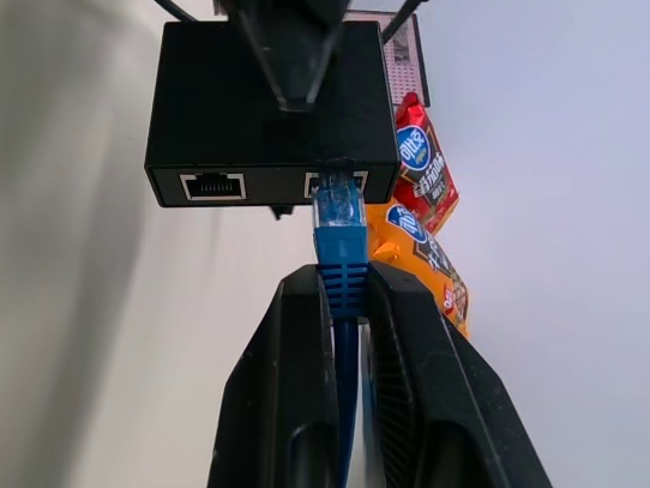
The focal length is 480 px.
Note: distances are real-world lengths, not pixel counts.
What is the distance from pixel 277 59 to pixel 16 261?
0.102 m

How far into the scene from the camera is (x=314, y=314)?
7.5 centimetres

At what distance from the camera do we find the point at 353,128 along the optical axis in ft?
0.357

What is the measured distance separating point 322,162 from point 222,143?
23mm

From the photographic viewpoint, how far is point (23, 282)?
13.7 cm

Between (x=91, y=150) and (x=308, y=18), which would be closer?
(x=308, y=18)

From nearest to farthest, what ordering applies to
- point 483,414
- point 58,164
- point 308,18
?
point 483,414 → point 308,18 → point 58,164

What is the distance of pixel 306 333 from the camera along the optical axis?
2.79 inches

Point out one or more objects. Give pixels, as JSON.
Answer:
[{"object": "small black box", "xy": [265, 98]}, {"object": "blue Ethernet cable", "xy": [339, 264]}]

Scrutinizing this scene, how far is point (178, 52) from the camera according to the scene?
0.113 m

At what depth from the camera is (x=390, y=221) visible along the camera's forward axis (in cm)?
48.1

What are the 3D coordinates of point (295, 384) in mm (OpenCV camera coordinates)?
(-4, 19, 64)

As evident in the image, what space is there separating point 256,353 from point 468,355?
3.2 centimetres

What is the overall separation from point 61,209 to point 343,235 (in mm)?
113

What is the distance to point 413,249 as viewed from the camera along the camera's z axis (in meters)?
0.474

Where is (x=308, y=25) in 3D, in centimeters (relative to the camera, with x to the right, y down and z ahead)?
(-0.3, -4.4, 9.3)

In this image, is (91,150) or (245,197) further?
(91,150)

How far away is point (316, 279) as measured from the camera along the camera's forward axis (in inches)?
3.53
